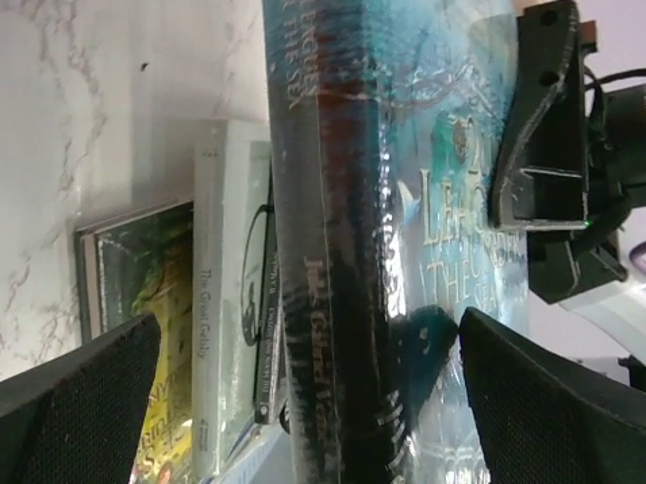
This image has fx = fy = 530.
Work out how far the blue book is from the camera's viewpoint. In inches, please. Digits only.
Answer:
4.6
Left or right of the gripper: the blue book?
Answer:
right
